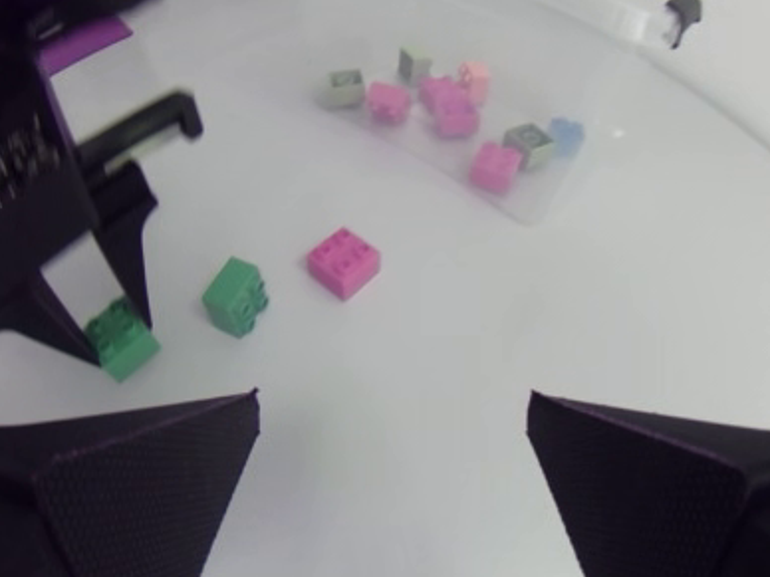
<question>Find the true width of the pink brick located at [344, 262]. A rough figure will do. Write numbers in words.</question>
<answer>three centimetres</answer>
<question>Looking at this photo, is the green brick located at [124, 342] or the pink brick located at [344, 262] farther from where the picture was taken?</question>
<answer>the pink brick</answer>
